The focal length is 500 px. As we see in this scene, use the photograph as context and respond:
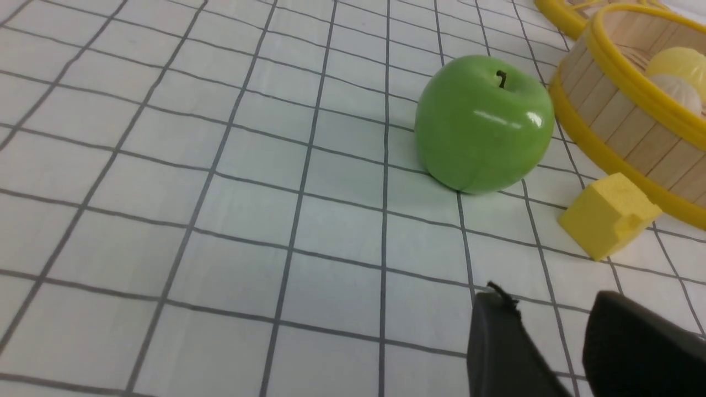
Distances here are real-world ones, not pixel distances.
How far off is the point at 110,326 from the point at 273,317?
0.06 m

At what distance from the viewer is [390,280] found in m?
0.25

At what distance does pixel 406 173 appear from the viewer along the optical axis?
1.008ft

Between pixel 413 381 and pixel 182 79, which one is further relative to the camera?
pixel 182 79

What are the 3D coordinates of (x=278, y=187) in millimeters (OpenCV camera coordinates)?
(-42, -9, 269)

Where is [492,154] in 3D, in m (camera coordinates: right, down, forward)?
(0.074, -0.028, 0.273)

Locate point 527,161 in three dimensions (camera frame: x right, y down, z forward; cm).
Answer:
(9.6, -2.4, 28.1)

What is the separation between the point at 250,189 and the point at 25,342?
11.8 centimetres

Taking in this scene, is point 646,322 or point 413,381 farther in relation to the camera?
point 413,381

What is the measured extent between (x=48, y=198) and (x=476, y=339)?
20.3 centimetres

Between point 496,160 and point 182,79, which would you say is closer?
point 496,160

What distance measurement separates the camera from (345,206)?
273 mm

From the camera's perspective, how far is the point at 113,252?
21.6cm

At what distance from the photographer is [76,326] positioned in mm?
190

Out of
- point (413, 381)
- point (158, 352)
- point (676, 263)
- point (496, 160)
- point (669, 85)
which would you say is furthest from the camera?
point (669, 85)

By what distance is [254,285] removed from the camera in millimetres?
223

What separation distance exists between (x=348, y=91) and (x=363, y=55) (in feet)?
0.18

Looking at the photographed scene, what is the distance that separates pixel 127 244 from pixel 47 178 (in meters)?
0.05

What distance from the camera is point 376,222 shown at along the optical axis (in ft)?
0.89

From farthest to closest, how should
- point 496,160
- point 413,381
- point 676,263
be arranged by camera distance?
point 676,263 → point 496,160 → point 413,381

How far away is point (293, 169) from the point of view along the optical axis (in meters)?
0.28

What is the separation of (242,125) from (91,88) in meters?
0.08

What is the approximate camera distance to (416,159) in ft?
1.05
